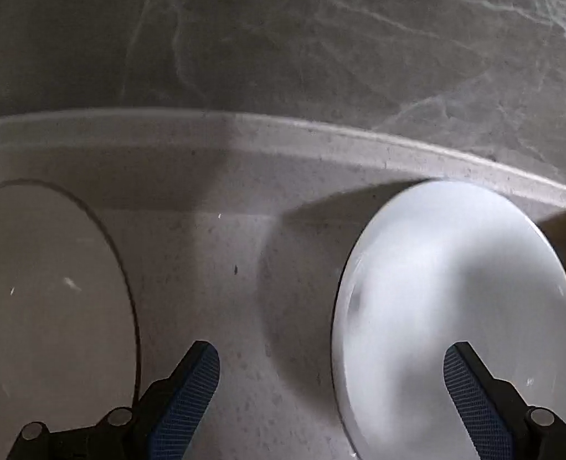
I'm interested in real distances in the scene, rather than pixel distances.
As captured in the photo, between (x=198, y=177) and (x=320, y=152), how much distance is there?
0.219 ft

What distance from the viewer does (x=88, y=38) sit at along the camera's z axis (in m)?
0.111

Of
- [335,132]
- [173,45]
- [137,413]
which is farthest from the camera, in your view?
[335,132]

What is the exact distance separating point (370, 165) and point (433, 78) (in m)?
0.058

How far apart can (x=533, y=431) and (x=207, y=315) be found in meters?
0.169

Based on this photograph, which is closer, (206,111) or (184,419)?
(184,419)

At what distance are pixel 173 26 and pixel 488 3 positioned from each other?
0.123m

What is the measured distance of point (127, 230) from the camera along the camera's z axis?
19.7 cm

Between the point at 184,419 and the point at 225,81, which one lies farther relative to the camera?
the point at 225,81

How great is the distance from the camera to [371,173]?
0.184m

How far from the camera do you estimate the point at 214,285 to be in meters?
0.196

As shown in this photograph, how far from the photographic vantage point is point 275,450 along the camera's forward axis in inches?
6.50

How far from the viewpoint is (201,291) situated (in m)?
0.193

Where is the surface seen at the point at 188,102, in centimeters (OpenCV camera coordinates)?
(-4.7, -6.2, 15.5)

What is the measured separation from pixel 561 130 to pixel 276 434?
0.255 metres

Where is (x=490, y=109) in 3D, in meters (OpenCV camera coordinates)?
(0.108, -0.069, 0.152)

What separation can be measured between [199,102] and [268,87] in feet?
0.113

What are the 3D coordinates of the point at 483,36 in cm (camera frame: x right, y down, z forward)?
(8.0, -8.6, 11.0)

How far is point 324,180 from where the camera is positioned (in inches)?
7.46

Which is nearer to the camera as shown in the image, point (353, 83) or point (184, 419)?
point (184, 419)

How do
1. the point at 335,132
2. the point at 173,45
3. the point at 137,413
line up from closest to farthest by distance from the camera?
the point at 137,413 < the point at 173,45 < the point at 335,132

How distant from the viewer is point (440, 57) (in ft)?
0.413

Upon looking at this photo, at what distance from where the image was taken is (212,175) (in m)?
0.182
